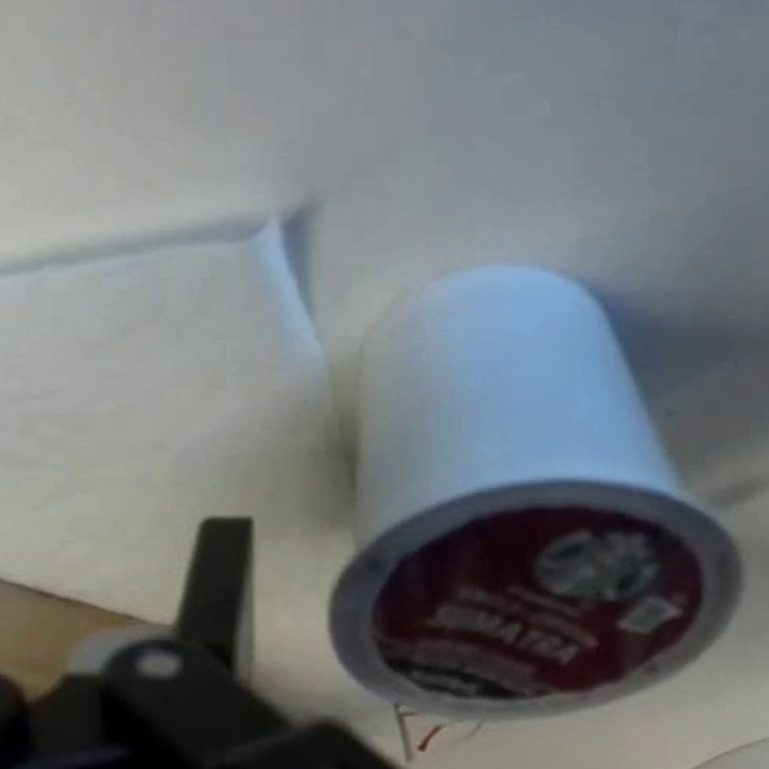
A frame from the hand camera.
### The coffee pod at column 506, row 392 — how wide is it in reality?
That'd be about 4.4 cm.

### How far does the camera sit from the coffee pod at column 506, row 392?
The depth is 13.4 cm.

